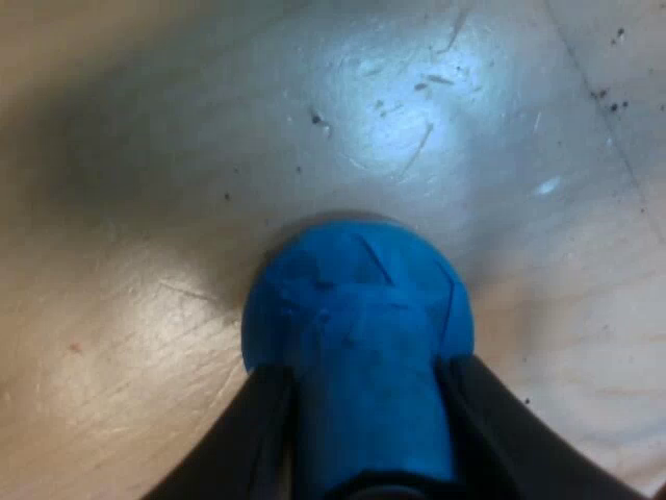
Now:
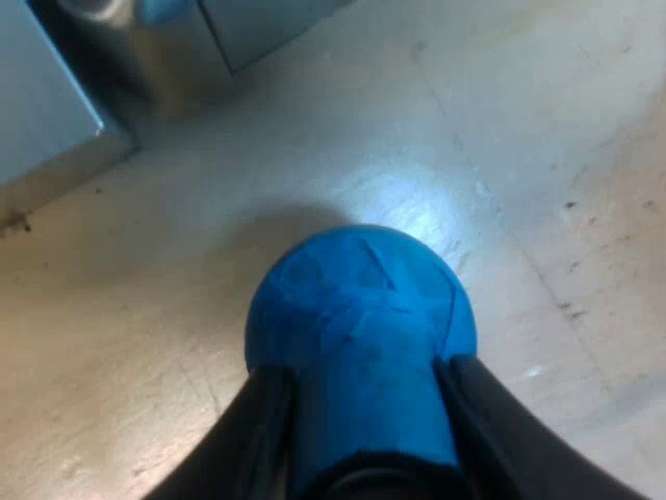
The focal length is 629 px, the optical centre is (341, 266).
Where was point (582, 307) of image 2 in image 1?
[626, 94]
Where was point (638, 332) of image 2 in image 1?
out of view
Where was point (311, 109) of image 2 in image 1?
out of view
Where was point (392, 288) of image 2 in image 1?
moved
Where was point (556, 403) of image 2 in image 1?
[576, 230]
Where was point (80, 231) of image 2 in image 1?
out of view
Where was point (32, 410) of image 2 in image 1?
out of view
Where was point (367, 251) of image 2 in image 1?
moved
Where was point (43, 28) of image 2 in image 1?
out of view
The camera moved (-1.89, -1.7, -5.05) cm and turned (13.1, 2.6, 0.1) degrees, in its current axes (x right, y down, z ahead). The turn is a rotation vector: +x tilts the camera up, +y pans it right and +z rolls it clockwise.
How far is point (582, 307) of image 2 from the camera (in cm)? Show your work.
In image 1: (626, 94)
Lens distortion: small
With the camera's turn undone = (626, 94) rotated by (-13.1, -2.6, -0.1) degrees = (583, 243)
Shift in y = 243 − 307 = -64 px
Pixels from centre = 243 − 266 = -23 px
Depth = (focal length × move down − pixels from centre × move ahead) / shift = (629 × (-1.7) − (-23) × (-5.05)) / (-64) = (-1069.3 − 116.15) / (-64) = -1185.45 / (-64) = 18.5 cm
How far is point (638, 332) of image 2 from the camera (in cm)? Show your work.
In image 1: out of view, so can't triangulate
Estimated depth ≈ 19.3 cm
